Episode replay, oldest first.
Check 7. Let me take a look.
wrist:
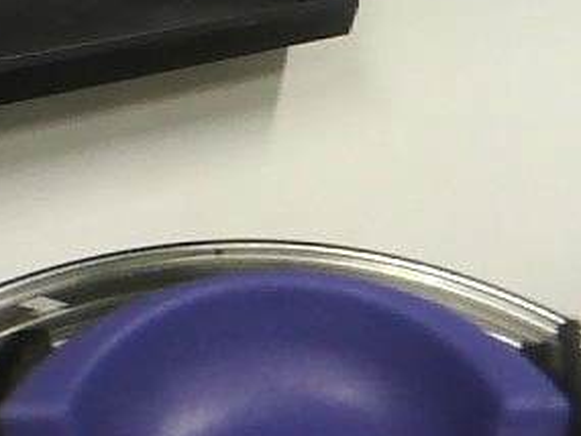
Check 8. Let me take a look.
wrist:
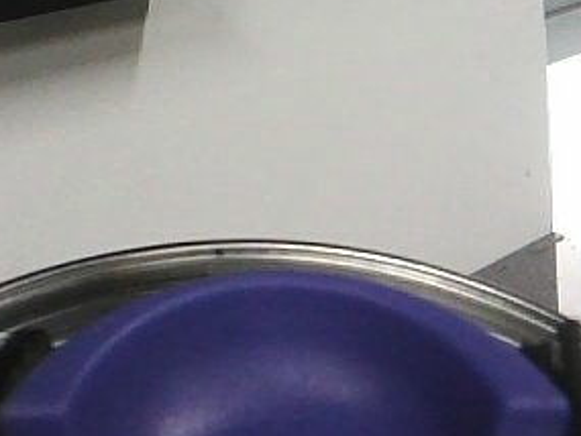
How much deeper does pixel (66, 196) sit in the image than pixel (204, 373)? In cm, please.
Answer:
48.8 centimeters.
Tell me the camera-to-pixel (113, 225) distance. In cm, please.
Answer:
62.2 centimeters.
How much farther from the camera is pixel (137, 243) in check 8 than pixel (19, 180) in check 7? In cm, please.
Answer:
8.8 centimeters.
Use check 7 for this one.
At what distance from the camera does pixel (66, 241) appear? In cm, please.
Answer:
57.1 centimeters.
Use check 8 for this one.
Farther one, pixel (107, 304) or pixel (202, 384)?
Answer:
Pixel (107, 304).
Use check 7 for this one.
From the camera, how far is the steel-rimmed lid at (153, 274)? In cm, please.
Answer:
18.6 centimeters.
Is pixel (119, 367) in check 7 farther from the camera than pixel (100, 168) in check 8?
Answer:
No.
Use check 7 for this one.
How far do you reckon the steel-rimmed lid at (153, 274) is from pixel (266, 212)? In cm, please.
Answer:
45.1 centimeters.
